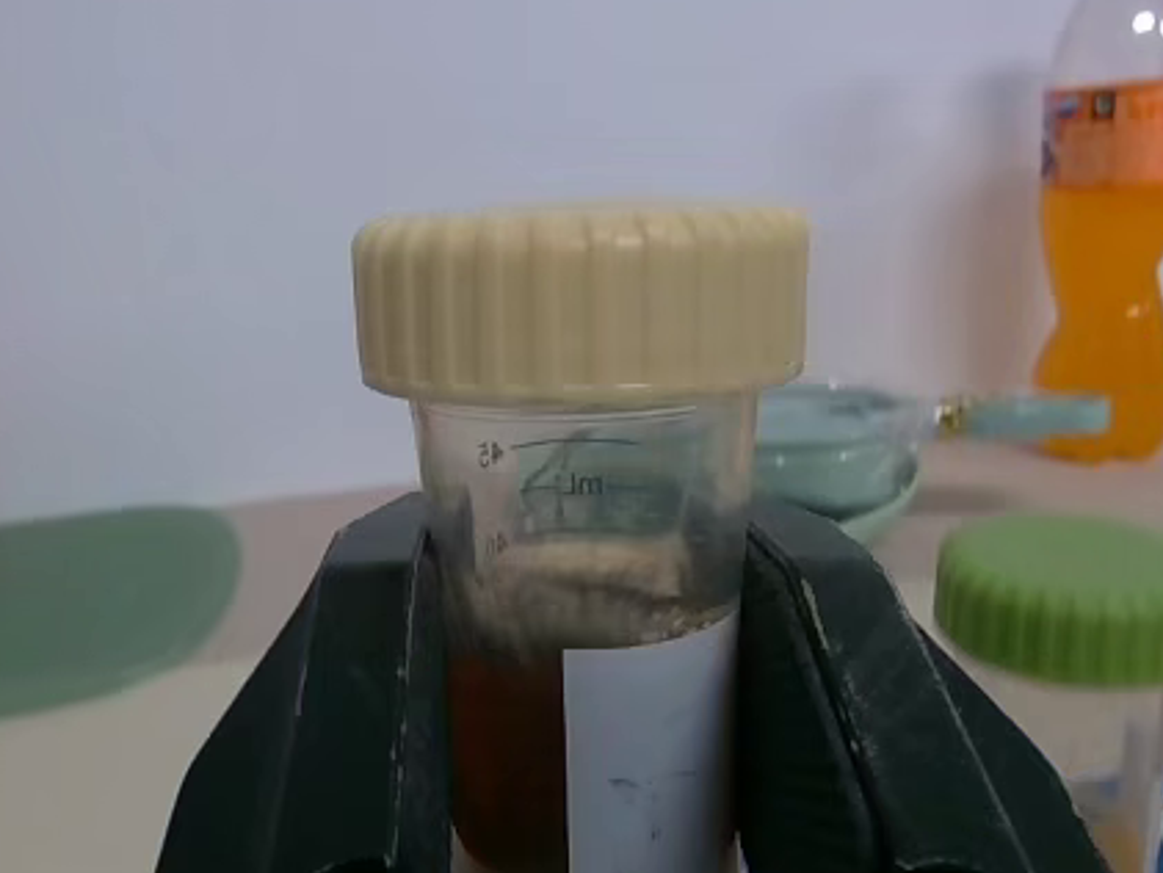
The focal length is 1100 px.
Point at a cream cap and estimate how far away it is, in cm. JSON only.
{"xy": [581, 302], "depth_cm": 7.0}
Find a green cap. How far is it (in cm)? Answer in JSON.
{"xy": [1073, 600], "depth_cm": 13.7}
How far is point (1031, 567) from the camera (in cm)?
14.7
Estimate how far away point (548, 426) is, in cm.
7.4
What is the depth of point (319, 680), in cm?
6.8
